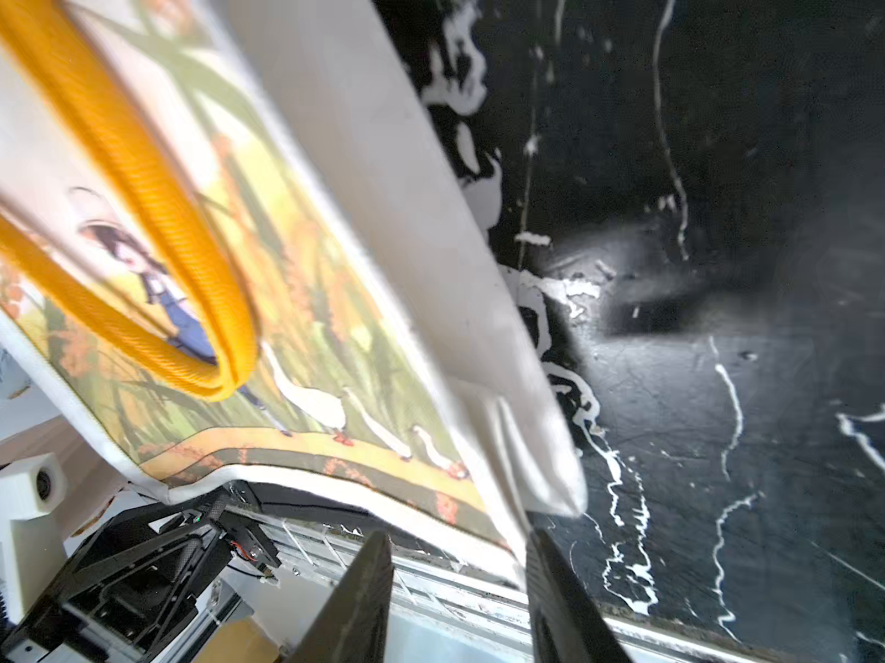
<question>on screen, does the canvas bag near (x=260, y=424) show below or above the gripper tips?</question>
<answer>above</answer>
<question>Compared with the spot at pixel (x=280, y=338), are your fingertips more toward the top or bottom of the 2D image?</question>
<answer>bottom</answer>
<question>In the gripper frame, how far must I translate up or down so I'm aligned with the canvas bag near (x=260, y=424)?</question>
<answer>4.1 centimeters down</answer>
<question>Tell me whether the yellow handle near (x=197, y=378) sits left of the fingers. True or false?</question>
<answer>true</answer>
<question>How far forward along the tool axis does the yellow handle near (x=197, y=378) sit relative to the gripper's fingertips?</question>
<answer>8.2 centimeters</answer>
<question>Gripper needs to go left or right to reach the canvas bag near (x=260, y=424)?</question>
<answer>left</answer>
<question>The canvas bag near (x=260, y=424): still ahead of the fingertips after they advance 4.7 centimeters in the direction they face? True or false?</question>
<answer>true</answer>
